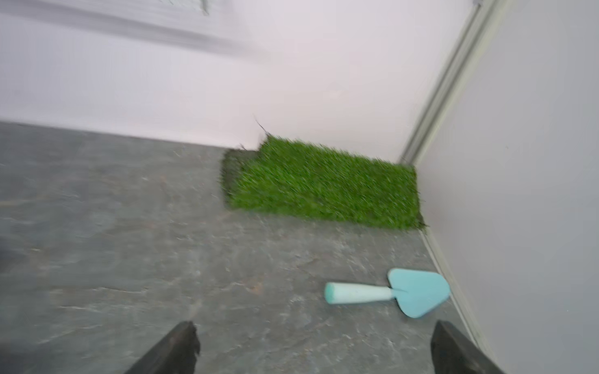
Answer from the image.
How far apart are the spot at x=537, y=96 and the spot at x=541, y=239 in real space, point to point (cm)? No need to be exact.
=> About 20 cm.
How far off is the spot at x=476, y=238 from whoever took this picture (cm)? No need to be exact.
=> About 46 cm.
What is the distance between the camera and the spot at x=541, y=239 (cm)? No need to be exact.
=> About 36 cm.
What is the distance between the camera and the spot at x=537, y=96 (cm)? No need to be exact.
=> About 39 cm.
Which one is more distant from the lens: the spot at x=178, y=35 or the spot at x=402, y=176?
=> The spot at x=402, y=176.
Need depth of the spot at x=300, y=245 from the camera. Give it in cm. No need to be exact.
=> About 45 cm.
